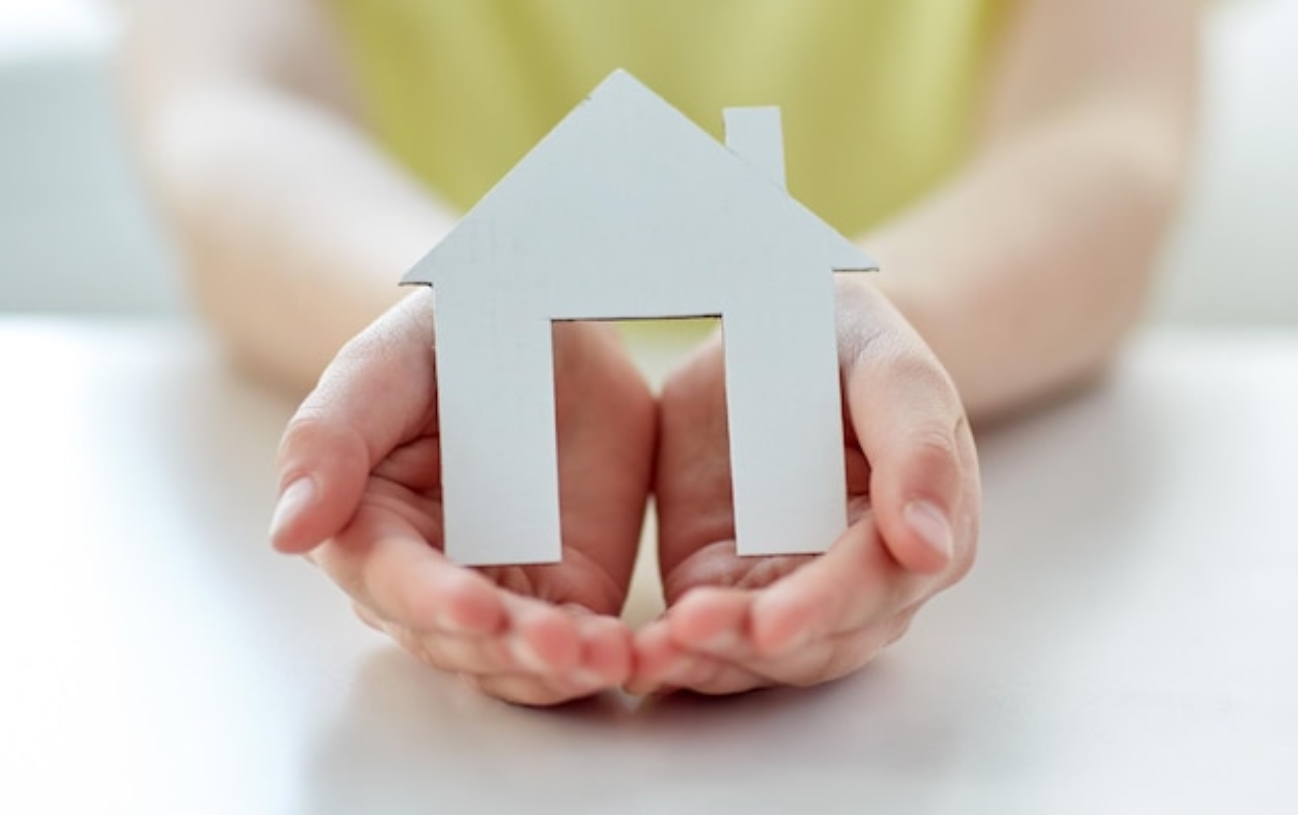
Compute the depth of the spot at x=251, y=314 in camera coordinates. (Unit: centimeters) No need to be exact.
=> 84 cm
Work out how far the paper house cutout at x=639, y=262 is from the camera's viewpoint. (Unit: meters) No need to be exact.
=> 0.58 m
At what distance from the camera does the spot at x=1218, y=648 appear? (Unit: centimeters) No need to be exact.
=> 64 cm
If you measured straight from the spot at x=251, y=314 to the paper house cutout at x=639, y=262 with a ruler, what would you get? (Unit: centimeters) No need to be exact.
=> 29 cm
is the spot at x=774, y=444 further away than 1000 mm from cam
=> No
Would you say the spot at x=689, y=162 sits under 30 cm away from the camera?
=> No
